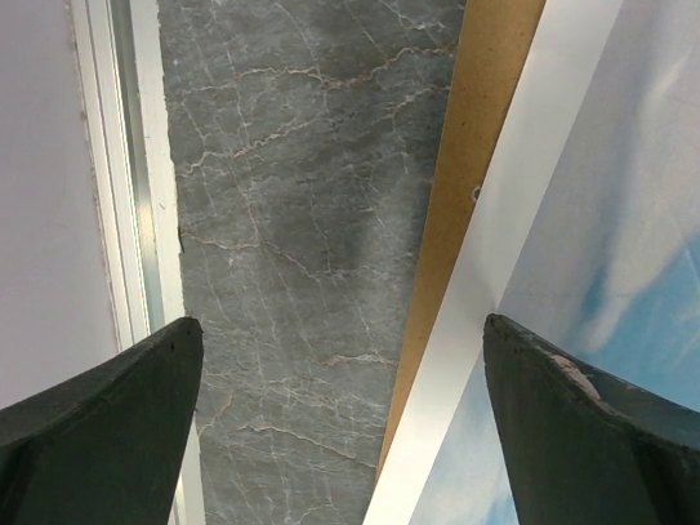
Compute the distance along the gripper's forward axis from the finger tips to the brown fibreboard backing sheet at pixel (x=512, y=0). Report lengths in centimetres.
Estimated 4.0 cm.

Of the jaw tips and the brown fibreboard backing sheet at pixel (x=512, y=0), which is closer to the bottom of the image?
The jaw tips are nearer the bottom of the image than the brown fibreboard backing sheet at pixel (x=512, y=0).

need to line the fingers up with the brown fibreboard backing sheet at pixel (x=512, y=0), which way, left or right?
Looks like right.

